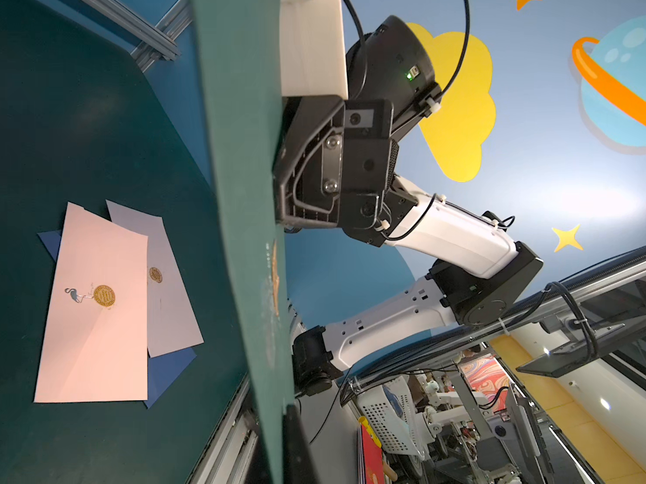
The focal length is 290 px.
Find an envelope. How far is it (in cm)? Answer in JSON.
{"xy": [93, 363], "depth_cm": 30.0}
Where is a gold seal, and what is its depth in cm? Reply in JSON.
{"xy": [104, 296], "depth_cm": 34.5}
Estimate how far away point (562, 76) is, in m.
0.588
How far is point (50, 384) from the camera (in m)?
0.261
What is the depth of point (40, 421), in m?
0.243
